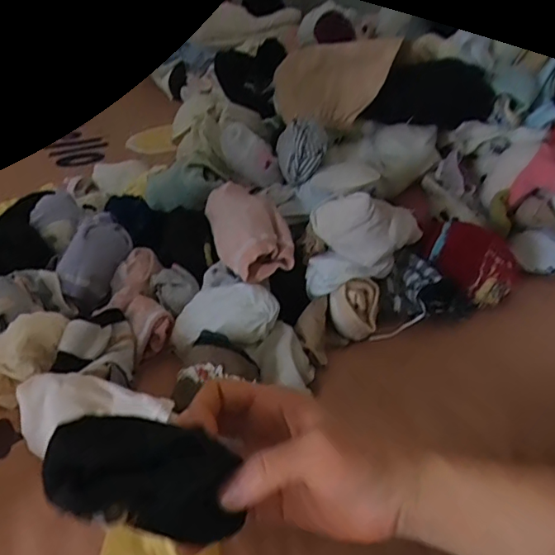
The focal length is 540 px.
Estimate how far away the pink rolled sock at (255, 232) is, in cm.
49.2
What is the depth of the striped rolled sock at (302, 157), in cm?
54.0
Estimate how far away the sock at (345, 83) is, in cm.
56.6
